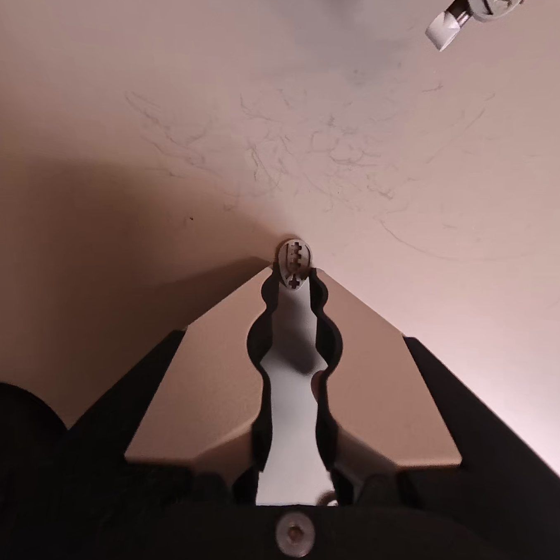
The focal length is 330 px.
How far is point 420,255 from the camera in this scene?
0.506 ft

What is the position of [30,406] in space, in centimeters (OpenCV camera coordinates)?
(-11.1, 5.7, 15.3)

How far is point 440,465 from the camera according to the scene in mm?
59

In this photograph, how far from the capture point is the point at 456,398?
0.236 ft

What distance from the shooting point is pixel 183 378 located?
8.1 centimetres

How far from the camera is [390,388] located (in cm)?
7.5

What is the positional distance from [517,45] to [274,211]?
134 millimetres

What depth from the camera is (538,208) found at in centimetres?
15.2

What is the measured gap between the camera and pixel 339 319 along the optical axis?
0.10 metres

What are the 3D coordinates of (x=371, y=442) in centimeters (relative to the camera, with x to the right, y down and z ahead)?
(1.8, 3.3, 6.4)

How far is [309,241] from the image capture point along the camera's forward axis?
0.512ft

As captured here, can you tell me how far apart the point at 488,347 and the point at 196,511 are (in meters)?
0.15

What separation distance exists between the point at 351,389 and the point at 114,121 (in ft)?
0.51

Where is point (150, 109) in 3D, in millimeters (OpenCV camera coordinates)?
(-57, -76, 159)

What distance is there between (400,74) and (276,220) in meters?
0.09

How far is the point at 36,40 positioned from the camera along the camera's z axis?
0.16 meters
